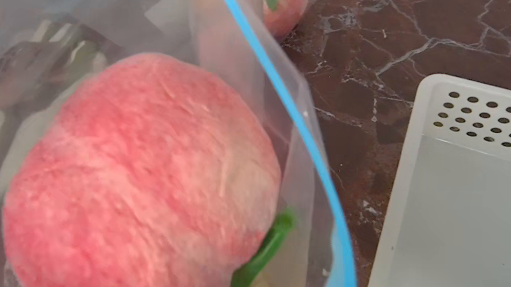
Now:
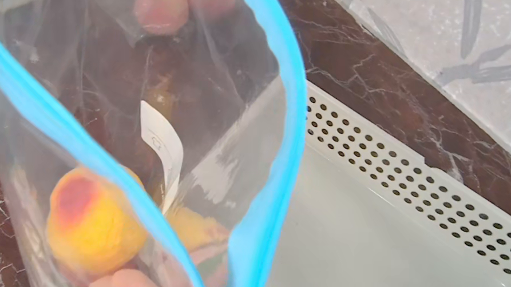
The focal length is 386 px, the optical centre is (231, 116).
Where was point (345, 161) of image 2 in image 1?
out of view
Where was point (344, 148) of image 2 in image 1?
out of view
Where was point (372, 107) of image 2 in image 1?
out of view
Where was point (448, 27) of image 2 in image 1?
out of view
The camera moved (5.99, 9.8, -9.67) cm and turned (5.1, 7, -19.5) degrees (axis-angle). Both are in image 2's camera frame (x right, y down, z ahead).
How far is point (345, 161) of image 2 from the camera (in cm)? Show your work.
In image 1: out of view, so can't triangulate
Estimated depth ≈ 47.0 cm
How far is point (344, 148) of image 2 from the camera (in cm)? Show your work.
In image 1: out of view, so can't triangulate
Estimated depth ≈ 46.1 cm
